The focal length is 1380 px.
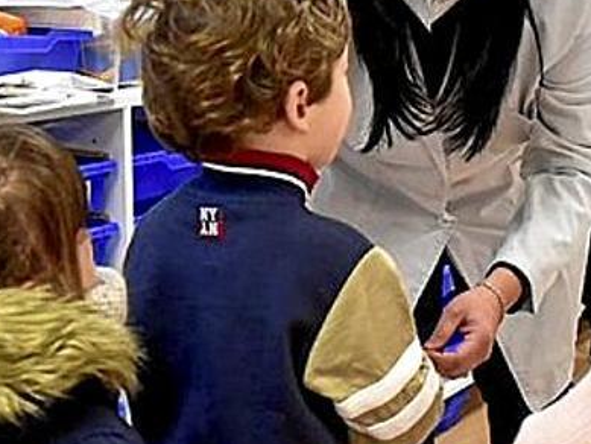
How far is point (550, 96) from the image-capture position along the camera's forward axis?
68.1 inches

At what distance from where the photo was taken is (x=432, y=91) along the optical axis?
5.50 ft

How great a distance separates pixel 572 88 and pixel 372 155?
0.88 feet

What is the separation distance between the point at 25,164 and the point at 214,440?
28 cm

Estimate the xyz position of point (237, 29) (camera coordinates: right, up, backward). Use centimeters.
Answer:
(-5, 17, -119)

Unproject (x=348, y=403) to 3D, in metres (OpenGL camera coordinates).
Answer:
(0.05, -0.15, -1.17)

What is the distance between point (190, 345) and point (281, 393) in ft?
0.30

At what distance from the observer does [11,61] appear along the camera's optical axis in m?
2.07

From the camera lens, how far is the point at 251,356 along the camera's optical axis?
1156 mm

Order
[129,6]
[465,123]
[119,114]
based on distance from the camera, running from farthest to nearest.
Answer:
[119,114] → [465,123] → [129,6]

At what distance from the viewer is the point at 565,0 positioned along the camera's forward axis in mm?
1664

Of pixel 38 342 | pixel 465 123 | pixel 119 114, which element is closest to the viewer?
pixel 38 342

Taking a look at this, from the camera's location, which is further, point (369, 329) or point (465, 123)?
point (465, 123)

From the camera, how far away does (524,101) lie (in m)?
1.74

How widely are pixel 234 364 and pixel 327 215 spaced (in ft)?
2.11

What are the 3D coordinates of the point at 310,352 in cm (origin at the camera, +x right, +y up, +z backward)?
(1, -11, -117)

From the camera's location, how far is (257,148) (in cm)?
122

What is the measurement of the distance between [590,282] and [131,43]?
8.15ft

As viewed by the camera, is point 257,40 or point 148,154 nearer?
point 257,40

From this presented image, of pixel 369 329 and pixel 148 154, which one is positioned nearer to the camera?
pixel 369 329

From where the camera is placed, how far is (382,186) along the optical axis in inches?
69.4

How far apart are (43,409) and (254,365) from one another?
180 mm

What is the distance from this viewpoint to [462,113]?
5.52ft
